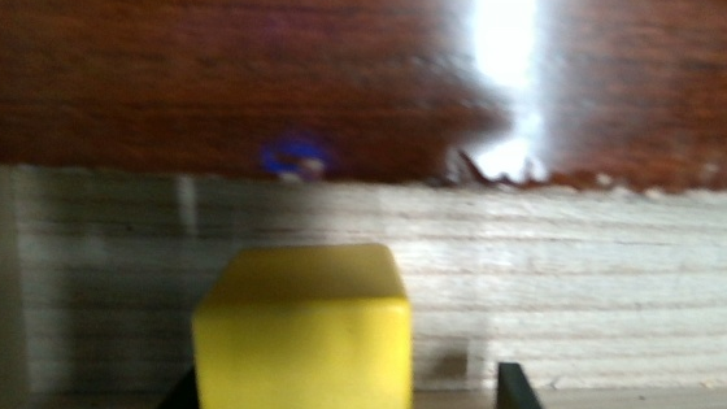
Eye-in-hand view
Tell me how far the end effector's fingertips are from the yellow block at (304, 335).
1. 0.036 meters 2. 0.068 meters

2. 0.068 meters

